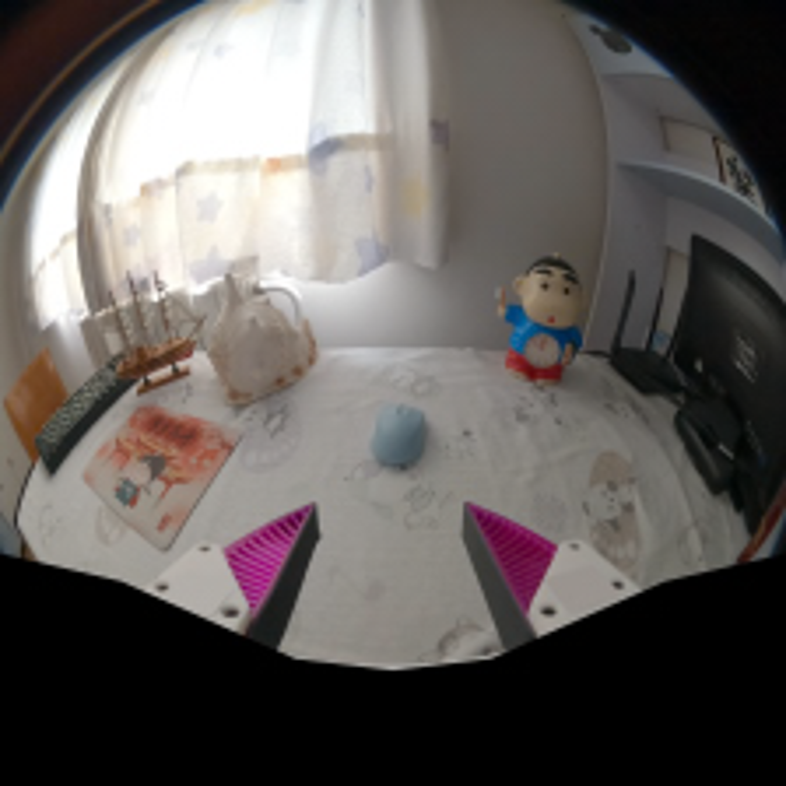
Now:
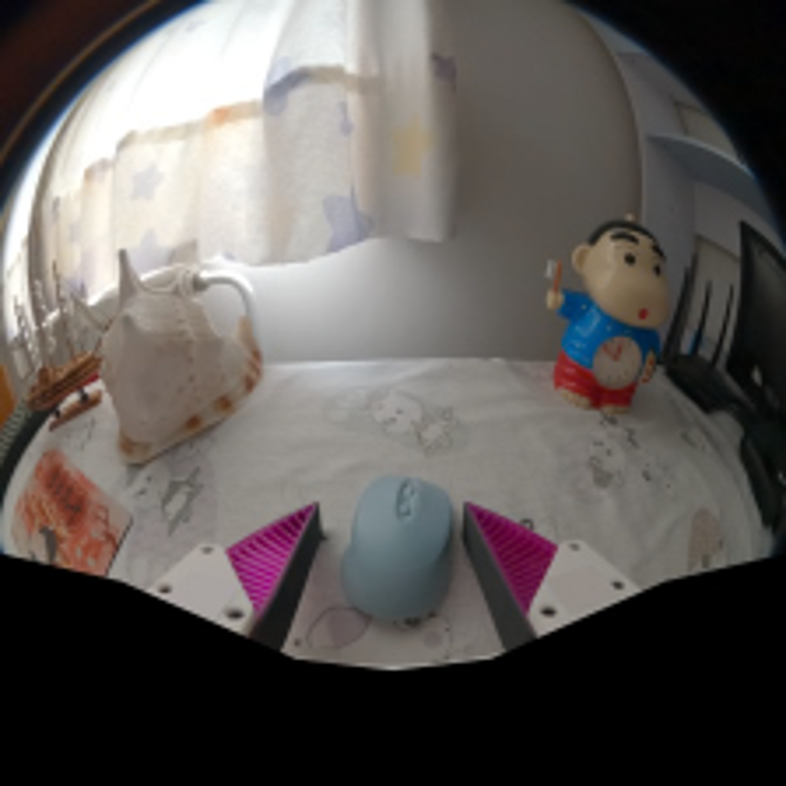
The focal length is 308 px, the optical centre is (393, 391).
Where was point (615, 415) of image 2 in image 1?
[545, 385]
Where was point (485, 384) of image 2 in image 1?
[457, 364]
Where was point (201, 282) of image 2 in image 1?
[260, 289]
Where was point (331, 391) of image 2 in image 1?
[363, 365]
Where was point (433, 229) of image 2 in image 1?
[430, 259]
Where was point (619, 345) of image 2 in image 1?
[543, 340]
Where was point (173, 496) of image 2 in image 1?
[271, 420]
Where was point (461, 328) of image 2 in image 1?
[453, 327]
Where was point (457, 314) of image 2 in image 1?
[450, 317]
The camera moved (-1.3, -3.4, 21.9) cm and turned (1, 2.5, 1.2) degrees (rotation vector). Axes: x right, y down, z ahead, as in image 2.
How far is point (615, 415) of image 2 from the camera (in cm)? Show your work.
In image 1: (545, 385)
Lens distortion: too large to triangulate
Estimated depth ≈ 29.1 cm
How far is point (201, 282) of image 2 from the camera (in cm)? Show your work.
In image 1: (260, 289)
Lens distortion: too large to triangulate
Estimated depth ≈ 45.5 cm
